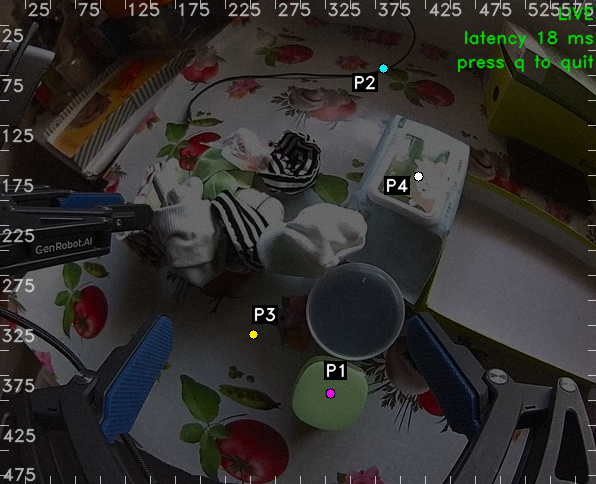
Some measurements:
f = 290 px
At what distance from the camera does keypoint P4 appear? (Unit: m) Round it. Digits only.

0.22

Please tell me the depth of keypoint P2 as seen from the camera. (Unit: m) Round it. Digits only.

0.39

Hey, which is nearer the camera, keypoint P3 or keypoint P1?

keypoint P1

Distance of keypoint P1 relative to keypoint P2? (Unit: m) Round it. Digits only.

0.45

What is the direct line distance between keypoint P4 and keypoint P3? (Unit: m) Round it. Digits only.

0.20

